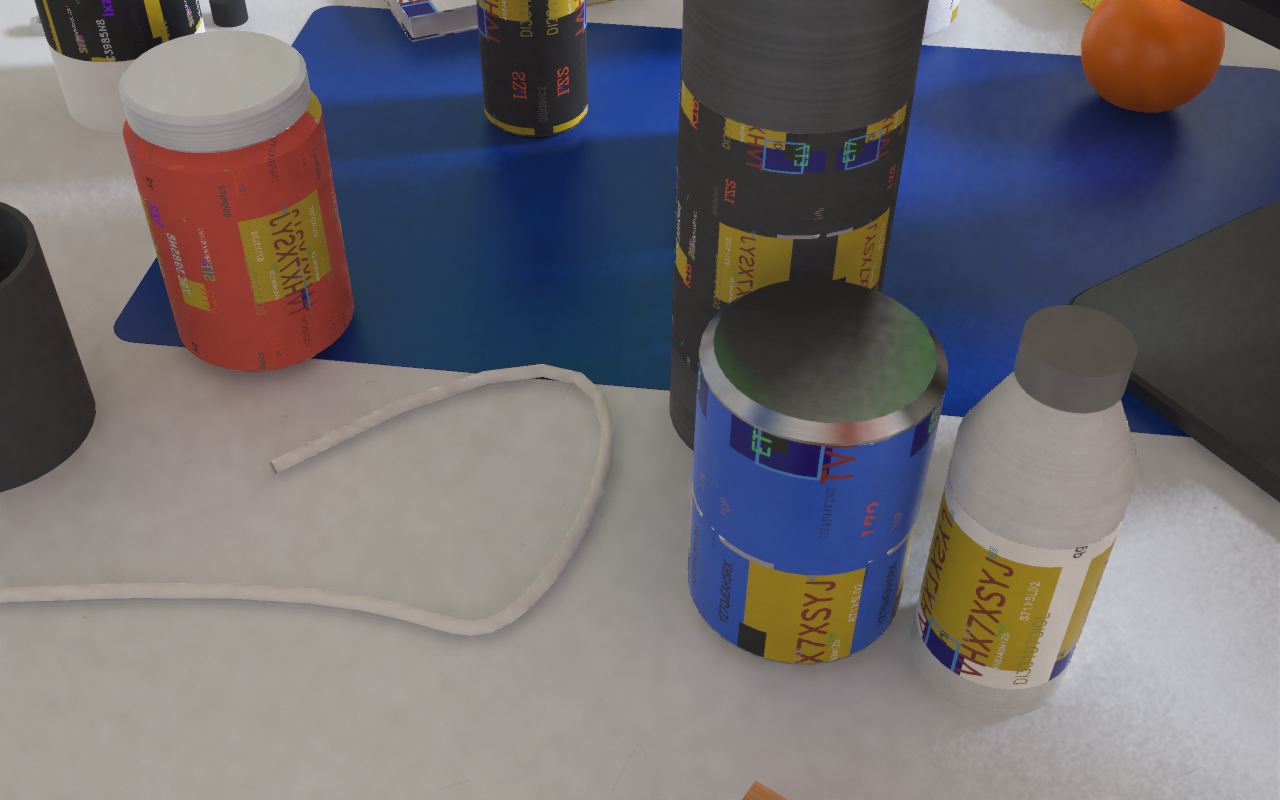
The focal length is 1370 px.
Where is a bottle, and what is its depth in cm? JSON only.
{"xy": [1028, 517], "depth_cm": 38.0}
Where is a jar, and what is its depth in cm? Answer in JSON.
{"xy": [238, 197], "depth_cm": 49.8}
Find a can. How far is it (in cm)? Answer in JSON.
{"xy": [810, 466], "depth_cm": 38.9}
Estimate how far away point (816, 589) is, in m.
0.425
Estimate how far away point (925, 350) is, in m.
0.406
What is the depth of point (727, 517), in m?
0.420
